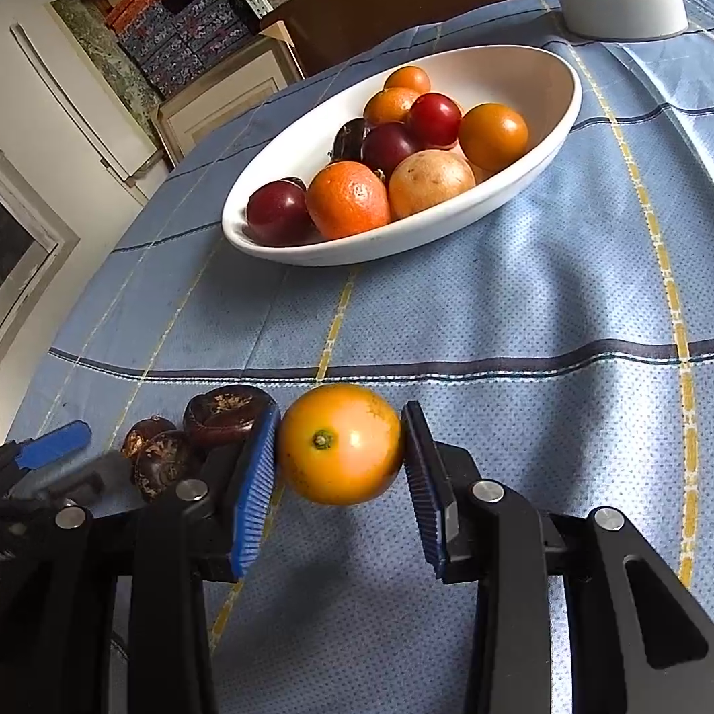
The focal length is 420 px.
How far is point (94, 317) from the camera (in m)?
0.410
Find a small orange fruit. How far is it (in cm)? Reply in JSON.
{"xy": [341, 444], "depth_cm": 9.7}
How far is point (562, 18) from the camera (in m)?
0.336
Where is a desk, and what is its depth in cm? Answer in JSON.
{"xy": [575, 281], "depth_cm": 15.1}
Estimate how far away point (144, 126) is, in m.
1.391
